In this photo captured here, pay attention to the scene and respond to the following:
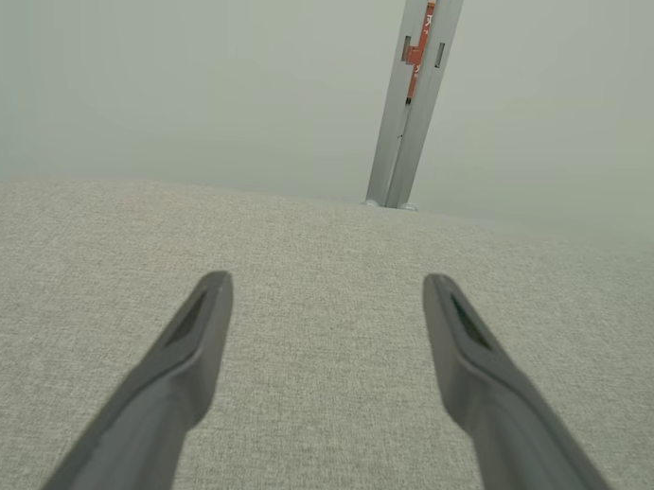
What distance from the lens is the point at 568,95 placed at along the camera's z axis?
0.737 m

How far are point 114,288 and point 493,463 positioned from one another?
10.72 inches

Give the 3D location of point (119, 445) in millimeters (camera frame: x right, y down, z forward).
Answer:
(-30, 29, 64)

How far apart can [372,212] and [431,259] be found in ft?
0.310

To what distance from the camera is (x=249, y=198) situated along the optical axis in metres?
0.446

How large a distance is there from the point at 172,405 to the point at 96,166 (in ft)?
2.513

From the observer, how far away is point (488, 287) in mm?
349

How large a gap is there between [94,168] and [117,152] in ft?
0.167

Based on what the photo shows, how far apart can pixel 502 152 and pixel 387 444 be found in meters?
0.666

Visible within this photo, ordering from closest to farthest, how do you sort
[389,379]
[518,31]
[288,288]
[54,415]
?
[54,415] → [389,379] → [288,288] → [518,31]

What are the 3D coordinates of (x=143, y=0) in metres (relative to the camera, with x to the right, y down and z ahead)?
(-0.252, -0.337, 0.631)

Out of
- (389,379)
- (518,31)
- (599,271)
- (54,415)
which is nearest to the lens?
(54,415)

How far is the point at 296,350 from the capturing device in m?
0.262

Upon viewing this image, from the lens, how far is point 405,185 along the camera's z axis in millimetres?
799

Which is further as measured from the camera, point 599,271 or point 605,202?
point 605,202

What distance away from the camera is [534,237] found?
1.491 feet

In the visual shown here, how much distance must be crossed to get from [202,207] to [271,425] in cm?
24.3

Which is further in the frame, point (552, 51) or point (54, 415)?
point (552, 51)

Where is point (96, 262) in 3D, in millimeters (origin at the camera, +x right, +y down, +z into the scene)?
(-159, 12, 310)

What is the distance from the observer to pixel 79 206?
0.382m

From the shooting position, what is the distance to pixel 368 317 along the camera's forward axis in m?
0.297

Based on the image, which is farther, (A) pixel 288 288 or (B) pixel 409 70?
(B) pixel 409 70

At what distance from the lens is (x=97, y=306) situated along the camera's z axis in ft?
0.889
